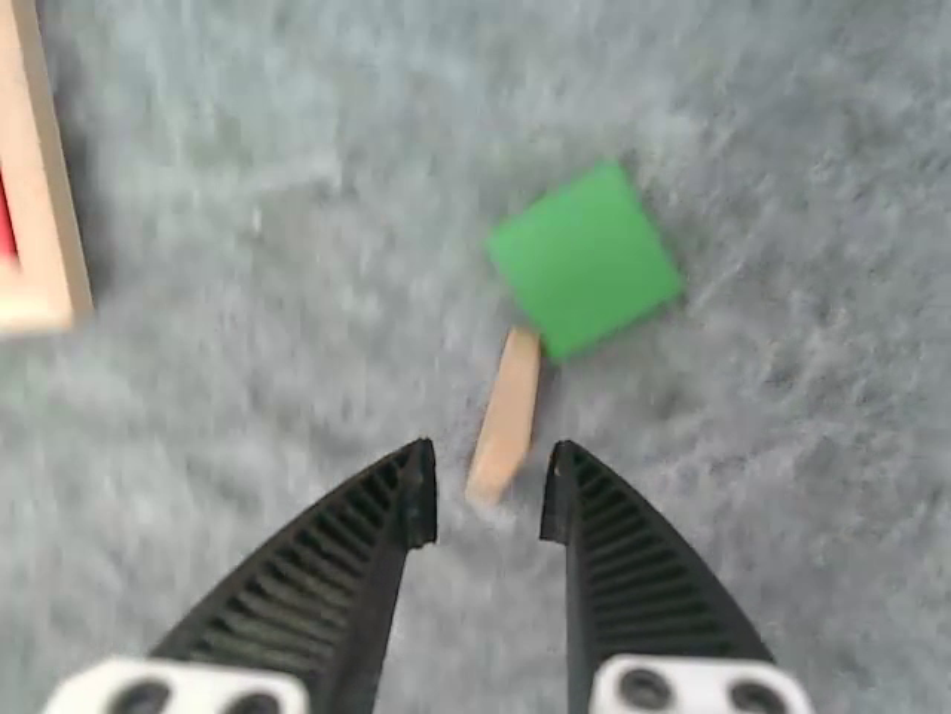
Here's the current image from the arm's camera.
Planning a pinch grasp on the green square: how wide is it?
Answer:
Roughly 1.4 inches
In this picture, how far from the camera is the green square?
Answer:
Roughly 6.3 inches
